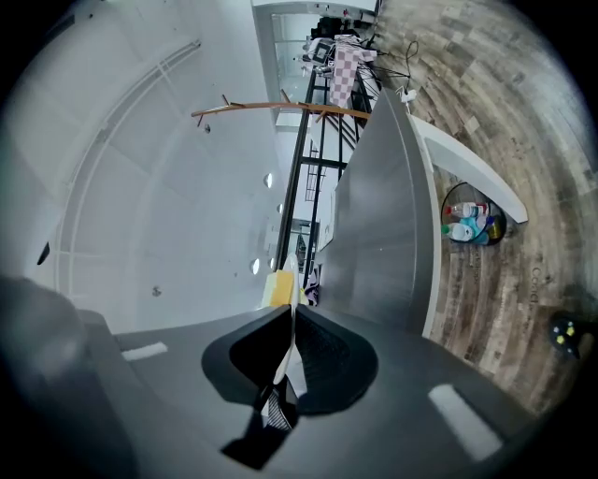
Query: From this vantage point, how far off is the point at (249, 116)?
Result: 10 ft
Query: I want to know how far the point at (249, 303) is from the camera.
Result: 15 ft
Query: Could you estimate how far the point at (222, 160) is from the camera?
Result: 11 ft
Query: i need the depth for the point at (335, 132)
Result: 9 ft
